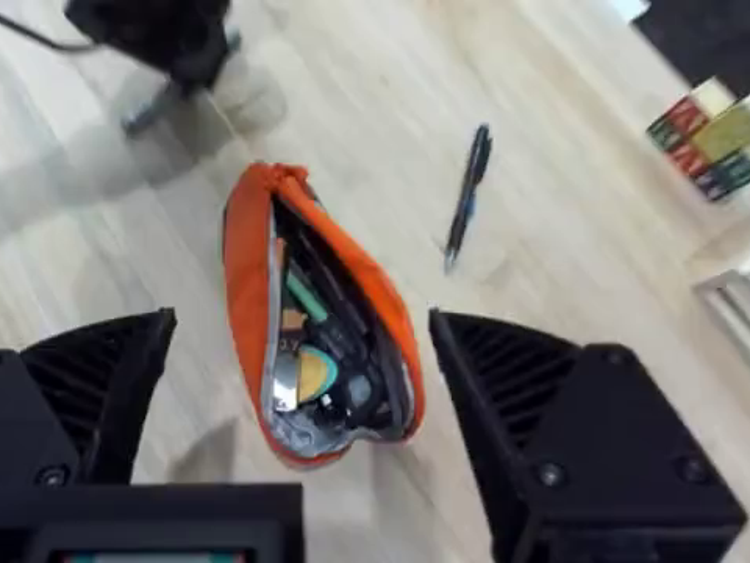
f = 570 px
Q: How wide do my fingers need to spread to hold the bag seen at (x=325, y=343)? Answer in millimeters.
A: 113 millimeters.
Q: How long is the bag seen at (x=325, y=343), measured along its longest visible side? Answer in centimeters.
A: 20.3 centimeters.
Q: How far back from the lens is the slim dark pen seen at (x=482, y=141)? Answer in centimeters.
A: 51.7 centimeters.
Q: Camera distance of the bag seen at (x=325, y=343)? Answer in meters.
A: 0.431 meters.
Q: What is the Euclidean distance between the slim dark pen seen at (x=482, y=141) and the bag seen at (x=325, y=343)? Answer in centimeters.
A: 24.1 centimeters.
